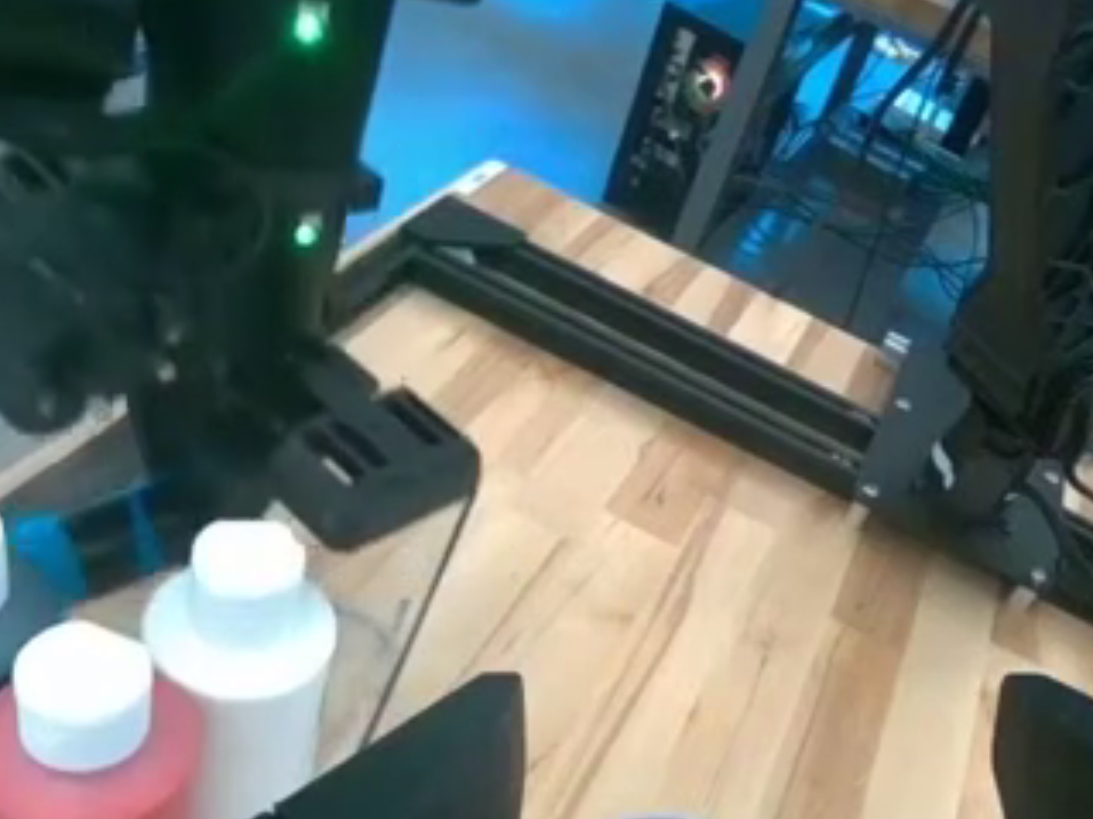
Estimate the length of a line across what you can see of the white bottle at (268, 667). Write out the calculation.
Actual size ≈ 3.8 cm
Edge pixels: (186, 689), (335, 651)
Size in the image = √((335 - 186)² + (689 - 651)²) = 154 px
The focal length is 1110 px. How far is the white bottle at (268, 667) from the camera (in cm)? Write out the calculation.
Distance = focal length · actual size / size in the image = 1110 · 3.8 / 154 = 27.4 cm
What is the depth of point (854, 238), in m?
2.393
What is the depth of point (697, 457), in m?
0.645
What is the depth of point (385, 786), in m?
0.077
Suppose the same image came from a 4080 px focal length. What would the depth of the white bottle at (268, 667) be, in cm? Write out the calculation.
Distance = focal length · actual size / size in the image = 4080 · 3.8 / 154 = 100.7 cm
